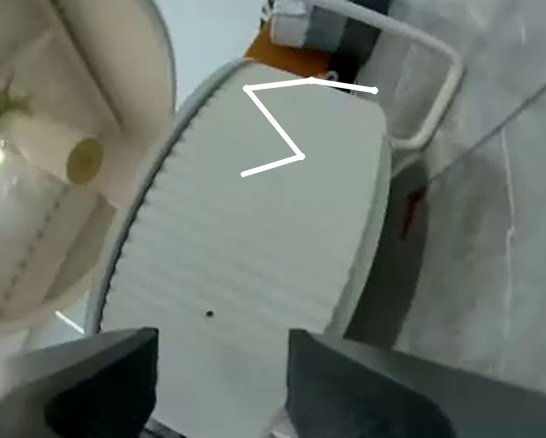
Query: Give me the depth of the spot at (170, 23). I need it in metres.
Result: 1.78 m
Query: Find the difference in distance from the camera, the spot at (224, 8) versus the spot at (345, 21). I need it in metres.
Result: 0.65 m
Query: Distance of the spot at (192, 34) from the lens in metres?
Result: 1.83 m
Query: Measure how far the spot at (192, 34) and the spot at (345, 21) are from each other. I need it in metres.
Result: 1.45 m
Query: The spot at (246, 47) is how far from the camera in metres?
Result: 1.83 m
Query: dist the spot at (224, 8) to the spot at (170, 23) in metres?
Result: 0.54 m
